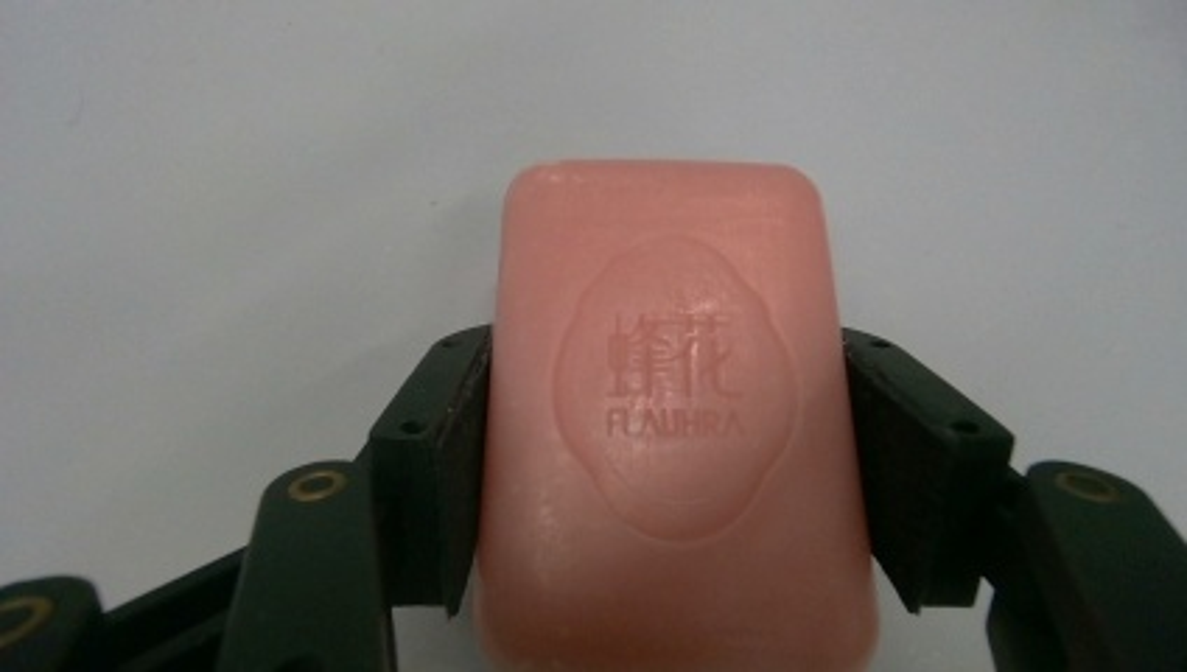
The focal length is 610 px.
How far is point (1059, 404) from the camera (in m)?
0.116
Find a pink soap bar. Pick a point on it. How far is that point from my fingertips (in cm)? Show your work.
Where the fingertips would meet: at (648, 371), depth ≈ 11.2 cm
Pink soap bar: at (673, 547), depth ≈ 7.1 cm
Ahead = object depth − fingertip depth = 7.1 − 11.2 = -4.1 cm
Right of the fingertips ≈ -0.1 cm
Down from the fingertips ≈ 1.8 cm
Straight-line distance = √(ahead² + right² + down²) = √((-4.1)² + (-0.1)² + 1.8²) = 4.5 cm
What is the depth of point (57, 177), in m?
0.125
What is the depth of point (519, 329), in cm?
8.0
